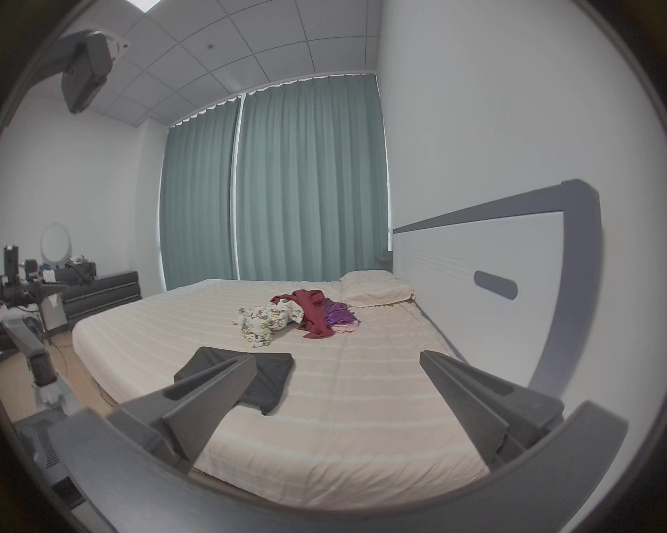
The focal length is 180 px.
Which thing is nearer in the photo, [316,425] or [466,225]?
[316,425]

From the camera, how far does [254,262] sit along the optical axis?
2.03m

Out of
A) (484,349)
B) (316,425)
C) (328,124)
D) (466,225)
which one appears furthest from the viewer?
(328,124)

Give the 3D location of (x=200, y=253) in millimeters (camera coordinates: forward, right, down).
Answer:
(2095, -1779, -186)

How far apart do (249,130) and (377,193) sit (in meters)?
1.78

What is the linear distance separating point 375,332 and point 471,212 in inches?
21.35

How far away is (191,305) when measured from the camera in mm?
974

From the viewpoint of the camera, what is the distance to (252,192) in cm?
190.6

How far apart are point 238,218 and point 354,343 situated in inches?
78.93

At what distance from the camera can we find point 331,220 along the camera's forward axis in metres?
1.87

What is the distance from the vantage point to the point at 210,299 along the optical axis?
1.12m

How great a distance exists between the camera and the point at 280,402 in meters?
0.36

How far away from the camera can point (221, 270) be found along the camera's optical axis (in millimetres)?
2093

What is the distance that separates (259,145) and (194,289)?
1.75 m

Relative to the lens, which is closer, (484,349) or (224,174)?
(484,349)

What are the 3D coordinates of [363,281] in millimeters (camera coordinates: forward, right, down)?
(1170, 199, 96)

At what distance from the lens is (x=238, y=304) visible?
1.04 meters

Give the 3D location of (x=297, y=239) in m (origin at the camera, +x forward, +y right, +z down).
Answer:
(1.934, -0.384, -0.297)

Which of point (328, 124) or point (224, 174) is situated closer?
point (328, 124)

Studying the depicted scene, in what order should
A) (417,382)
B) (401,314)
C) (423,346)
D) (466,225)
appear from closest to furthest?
(417,382) < (466,225) < (423,346) < (401,314)

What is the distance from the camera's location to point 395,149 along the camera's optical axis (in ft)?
4.12

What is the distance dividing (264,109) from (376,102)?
4.534ft

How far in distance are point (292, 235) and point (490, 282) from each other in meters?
1.83
